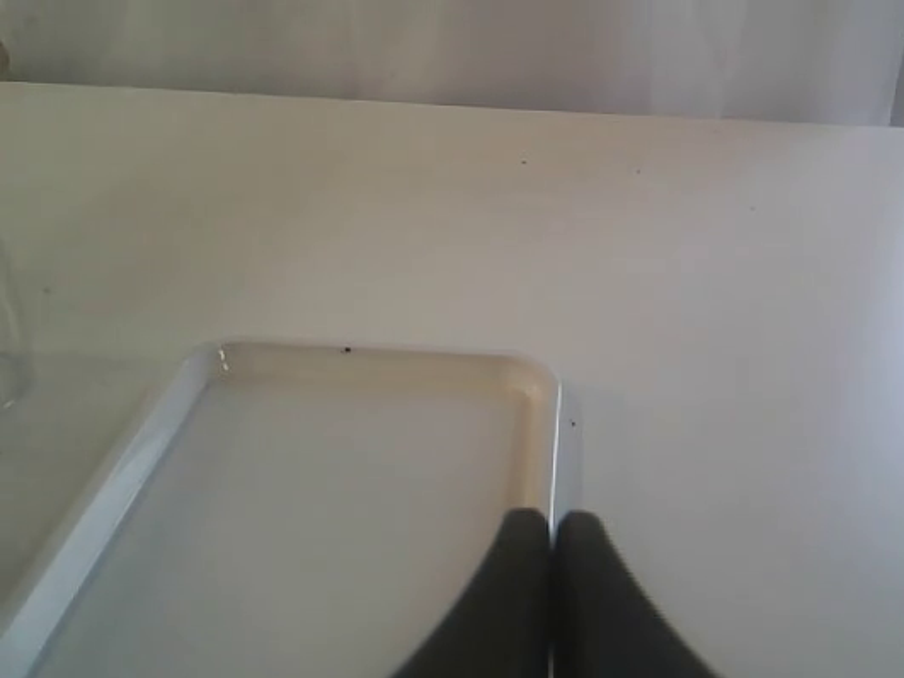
* **the white rectangular tray located at (358, 356) distance from fingertips:** 308 mm.
